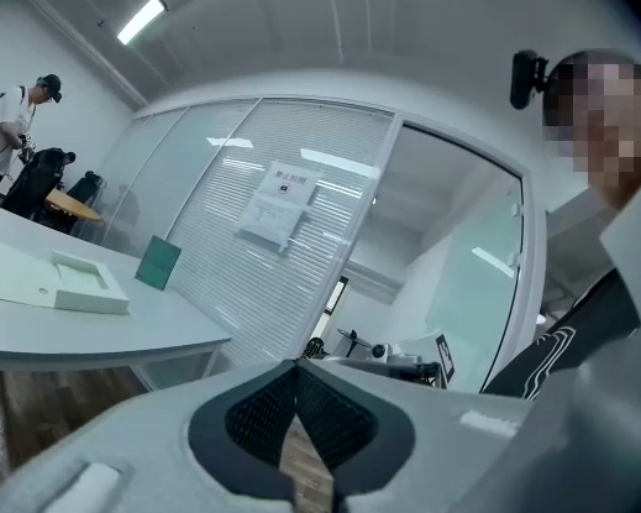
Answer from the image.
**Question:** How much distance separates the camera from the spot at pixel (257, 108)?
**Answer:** 124.3 centimeters

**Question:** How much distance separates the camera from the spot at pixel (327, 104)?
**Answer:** 114.7 centimeters

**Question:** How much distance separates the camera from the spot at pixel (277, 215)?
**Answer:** 92.5 centimeters

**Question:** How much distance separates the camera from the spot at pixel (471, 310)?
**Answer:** 118.7 centimeters

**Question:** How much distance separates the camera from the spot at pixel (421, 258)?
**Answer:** 307.1 centimeters

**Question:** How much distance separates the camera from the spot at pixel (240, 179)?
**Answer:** 103.9 centimeters

